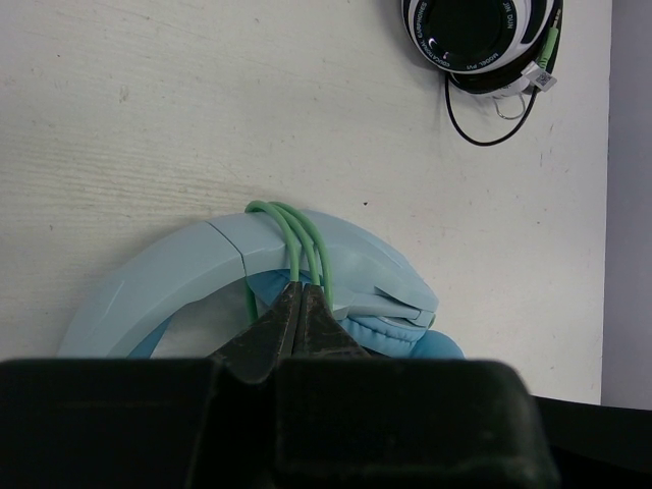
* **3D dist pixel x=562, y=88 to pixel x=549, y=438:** 18.9in
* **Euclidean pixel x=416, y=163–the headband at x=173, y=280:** 9.3in
